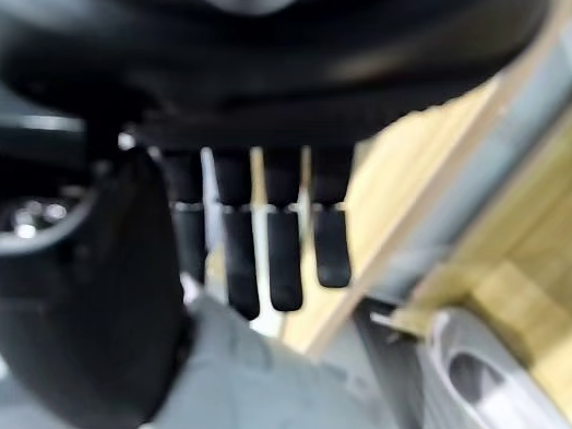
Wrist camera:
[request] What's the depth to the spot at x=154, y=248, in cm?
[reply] 6.9
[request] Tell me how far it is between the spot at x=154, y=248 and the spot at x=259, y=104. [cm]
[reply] 3.7
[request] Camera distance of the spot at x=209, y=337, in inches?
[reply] 3.5
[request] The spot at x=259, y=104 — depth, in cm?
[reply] 6.0
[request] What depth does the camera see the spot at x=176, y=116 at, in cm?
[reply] 6.2
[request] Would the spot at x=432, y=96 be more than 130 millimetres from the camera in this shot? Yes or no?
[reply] no
